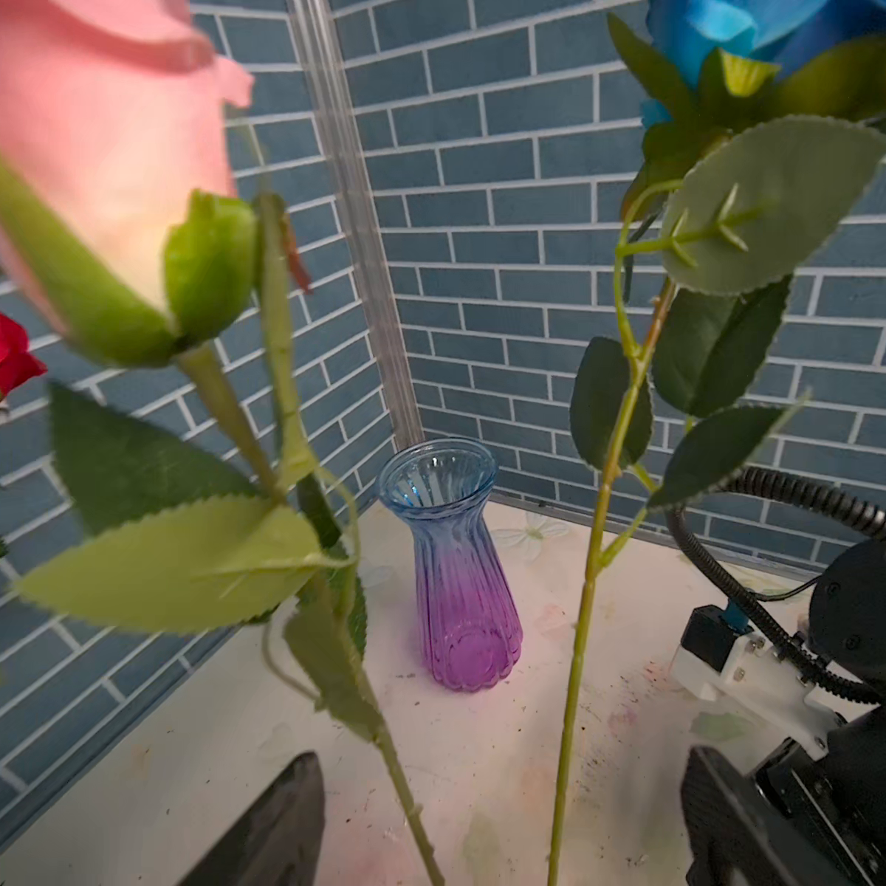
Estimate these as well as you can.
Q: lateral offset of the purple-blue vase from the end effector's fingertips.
0.036 meters to the left
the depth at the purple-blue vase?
0.437 meters
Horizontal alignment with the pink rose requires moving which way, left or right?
left
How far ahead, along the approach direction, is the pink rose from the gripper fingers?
0.027 meters
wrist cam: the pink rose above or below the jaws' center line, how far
0.098 meters up
